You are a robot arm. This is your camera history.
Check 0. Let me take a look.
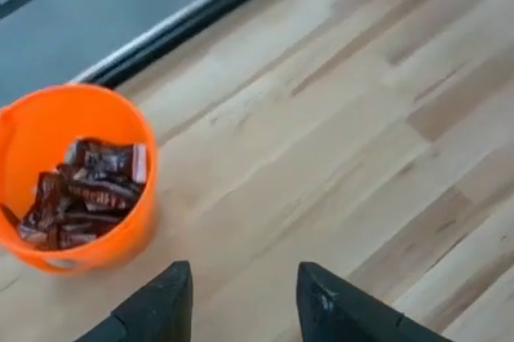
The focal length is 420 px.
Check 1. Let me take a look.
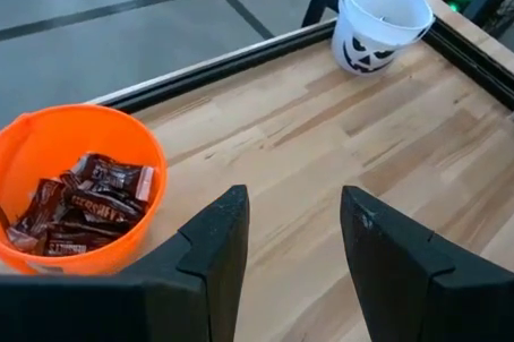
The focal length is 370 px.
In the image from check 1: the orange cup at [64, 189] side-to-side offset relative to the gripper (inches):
7.2 left
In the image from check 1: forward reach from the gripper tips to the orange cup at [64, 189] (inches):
7.2
